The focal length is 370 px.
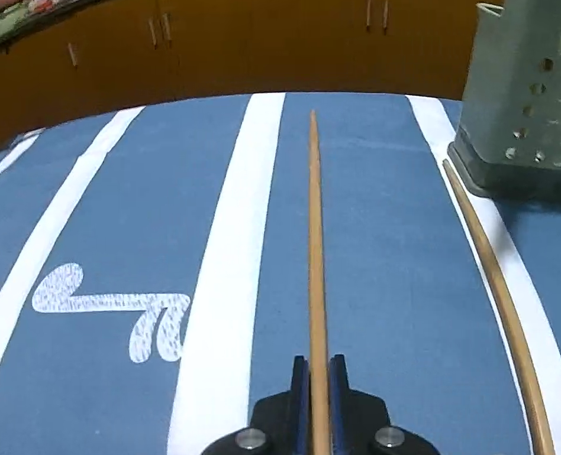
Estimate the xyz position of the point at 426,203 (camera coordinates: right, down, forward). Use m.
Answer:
(0.080, -0.015, 0.189)

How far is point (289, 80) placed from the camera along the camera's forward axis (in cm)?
130.3

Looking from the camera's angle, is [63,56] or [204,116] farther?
[63,56]

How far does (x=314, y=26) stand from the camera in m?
1.14

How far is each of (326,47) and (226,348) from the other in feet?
4.22

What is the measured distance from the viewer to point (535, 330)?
12.6cm

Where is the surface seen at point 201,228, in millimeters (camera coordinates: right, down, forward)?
(-41, 0, 187)

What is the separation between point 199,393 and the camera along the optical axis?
0.400 feet

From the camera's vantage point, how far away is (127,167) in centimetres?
24.1

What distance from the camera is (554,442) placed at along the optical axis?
0.291ft

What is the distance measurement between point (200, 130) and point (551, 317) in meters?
0.26

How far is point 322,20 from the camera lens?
1.12m

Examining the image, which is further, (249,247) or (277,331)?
(249,247)

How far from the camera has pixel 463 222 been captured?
178 millimetres

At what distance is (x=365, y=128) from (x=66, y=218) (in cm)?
21.3

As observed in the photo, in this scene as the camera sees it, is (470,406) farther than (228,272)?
No

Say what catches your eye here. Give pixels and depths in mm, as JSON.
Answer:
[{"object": "blue striped tablecloth", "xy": [83, 226], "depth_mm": 200}, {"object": "wooden chopstick", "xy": [317, 261], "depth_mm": 157}]

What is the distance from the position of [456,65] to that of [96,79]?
141.7 cm
